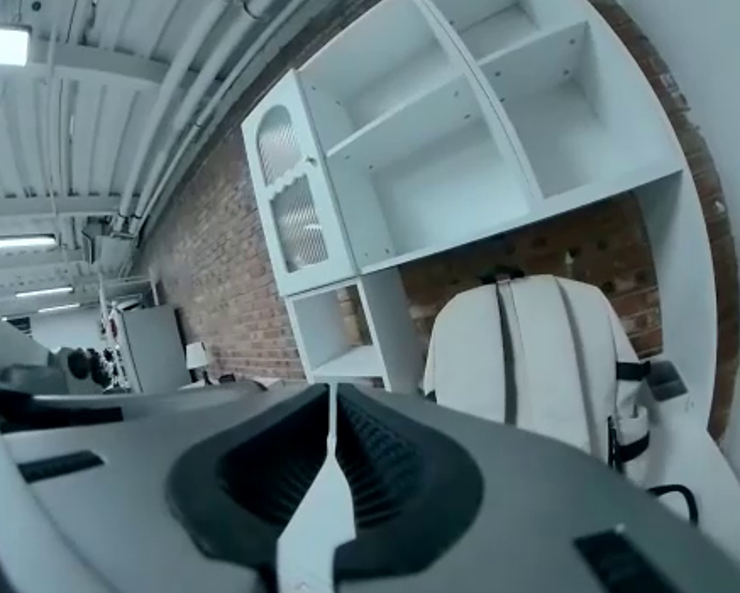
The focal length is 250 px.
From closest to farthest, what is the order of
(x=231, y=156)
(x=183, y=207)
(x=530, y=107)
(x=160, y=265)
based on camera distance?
1. (x=530, y=107)
2. (x=231, y=156)
3. (x=183, y=207)
4. (x=160, y=265)

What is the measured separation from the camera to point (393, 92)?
0.685 m

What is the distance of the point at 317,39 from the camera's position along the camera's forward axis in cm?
83.7

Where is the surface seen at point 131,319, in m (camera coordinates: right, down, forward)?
(-2.088, 0.273, 1.724)

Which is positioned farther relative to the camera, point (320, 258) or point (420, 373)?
point (420, 373)

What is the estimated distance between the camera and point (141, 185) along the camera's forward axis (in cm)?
160.6

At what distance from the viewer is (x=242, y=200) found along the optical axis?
51.21 inches

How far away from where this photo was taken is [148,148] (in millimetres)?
1178

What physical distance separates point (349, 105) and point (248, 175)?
2.573ft

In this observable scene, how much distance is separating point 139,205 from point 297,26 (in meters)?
2.165

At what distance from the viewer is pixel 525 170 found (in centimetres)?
39.4

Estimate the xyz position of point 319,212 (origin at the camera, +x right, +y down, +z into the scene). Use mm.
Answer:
(-127, -212, 616)

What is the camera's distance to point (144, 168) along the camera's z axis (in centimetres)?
143.9

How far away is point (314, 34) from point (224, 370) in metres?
2.240

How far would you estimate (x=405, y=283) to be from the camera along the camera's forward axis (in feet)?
2.923

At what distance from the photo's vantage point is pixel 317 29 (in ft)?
2.688

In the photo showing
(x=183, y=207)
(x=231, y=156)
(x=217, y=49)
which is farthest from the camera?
(x=183, y=207)

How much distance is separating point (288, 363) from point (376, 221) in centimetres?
93.6

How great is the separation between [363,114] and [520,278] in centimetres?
74.5

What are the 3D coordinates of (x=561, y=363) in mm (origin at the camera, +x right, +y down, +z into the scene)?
(258, 95, 312)

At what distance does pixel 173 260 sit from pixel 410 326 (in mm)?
2409

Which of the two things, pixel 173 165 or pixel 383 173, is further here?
pixel 173 165

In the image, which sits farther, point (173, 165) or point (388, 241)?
point (173, 165)
